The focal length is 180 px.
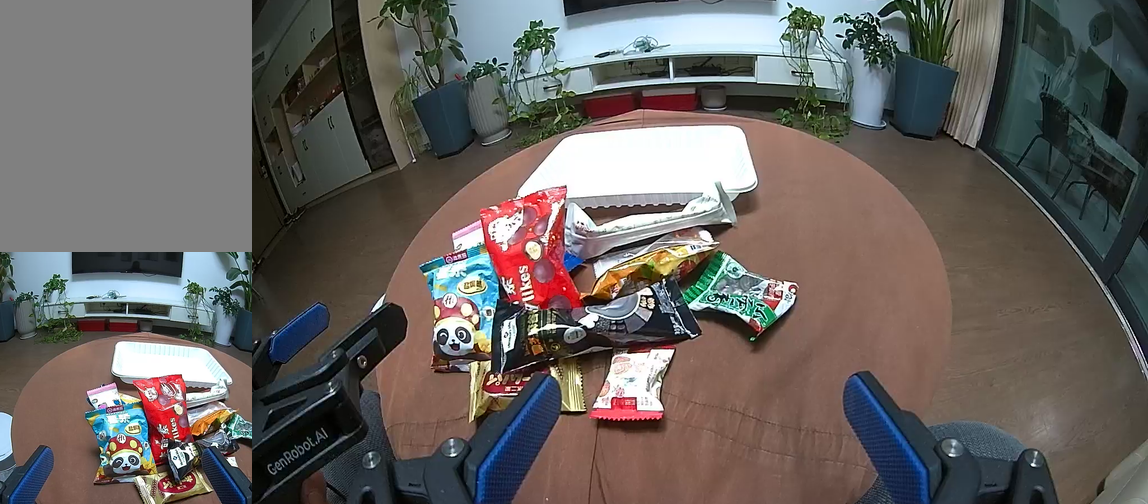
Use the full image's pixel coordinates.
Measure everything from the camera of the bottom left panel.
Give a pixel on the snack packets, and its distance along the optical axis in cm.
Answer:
[162,428], 26.1 cm

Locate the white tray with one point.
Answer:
[162,358]

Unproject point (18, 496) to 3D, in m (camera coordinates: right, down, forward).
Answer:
(-0.049, 0.051, 0.057)

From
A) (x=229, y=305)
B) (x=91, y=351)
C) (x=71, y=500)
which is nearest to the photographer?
(x=71, y=500)

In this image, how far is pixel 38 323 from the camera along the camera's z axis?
2167 millimetres

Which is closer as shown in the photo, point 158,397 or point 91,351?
point 158,397

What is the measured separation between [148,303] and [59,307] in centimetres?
110.1

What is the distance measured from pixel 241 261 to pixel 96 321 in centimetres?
240.2

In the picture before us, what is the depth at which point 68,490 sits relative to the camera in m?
0.23

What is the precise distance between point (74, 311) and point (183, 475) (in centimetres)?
225.4

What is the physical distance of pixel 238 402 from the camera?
1.377ft

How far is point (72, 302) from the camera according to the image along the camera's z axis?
80.24 inches

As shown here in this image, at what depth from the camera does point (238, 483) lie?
0.06 metres

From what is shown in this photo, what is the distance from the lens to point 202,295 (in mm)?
2019

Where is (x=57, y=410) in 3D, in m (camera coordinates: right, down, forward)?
(-0.146, 0.066, 0.365)

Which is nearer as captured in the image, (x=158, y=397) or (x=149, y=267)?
(x=158, y=397)

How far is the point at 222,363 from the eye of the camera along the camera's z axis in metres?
0.59

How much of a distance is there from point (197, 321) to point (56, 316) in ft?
5.89

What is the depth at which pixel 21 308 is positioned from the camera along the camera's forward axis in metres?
1.95
